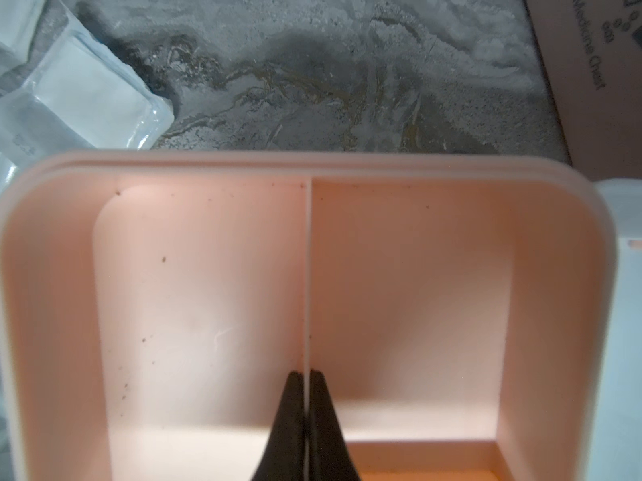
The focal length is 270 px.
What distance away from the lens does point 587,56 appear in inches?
7.36

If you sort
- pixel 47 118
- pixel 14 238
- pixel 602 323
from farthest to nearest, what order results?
1. pixel 47 118
2. pixel 602 323
3. pixel 14 238

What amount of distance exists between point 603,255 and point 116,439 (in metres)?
0.193

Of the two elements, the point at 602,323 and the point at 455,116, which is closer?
the point at 602,323

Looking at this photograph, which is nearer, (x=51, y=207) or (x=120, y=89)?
(x=51, y=207)

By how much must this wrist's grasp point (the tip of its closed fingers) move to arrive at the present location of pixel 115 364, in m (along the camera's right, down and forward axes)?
(-0.080, -0.002, 0.011)

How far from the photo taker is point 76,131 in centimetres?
19.4

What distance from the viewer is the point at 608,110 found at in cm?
18.7

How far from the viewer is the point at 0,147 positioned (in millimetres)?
189

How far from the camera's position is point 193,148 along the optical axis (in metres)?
0.202

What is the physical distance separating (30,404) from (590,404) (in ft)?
0.611

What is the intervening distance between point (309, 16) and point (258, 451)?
260mm

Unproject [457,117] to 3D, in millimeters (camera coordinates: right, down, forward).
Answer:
(108, -91, 216)

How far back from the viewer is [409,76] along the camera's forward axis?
210 mm

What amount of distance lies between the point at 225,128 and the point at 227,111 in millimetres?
12

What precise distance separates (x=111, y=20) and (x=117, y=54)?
2.3 centimetres

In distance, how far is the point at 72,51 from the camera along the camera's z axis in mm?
189

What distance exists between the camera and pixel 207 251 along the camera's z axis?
104 millimetres

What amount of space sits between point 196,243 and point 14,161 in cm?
20.7

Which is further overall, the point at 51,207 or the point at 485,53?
the point at 485,53

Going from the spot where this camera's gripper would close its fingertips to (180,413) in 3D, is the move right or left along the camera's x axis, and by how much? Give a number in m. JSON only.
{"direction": "left", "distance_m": 0.058}

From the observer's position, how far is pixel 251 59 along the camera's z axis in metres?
0.200

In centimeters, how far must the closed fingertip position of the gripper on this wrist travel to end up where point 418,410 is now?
5.9

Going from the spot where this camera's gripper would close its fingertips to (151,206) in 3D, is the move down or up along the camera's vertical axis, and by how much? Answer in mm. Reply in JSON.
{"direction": "up", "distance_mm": 61}

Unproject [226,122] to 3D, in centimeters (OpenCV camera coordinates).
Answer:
(-7.2, -8.4, 20.3)

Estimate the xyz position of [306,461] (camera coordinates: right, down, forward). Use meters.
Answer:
(-0.004, 0.051, 0.068)

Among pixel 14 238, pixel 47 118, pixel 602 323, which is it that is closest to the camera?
pixel 14 238
